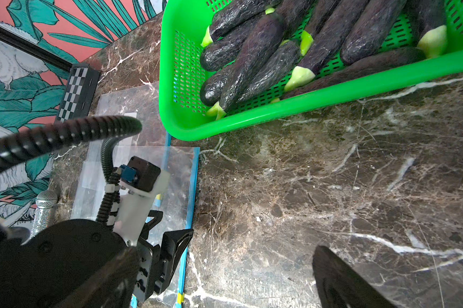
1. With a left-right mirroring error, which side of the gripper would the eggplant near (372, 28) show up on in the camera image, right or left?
left
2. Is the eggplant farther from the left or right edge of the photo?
left
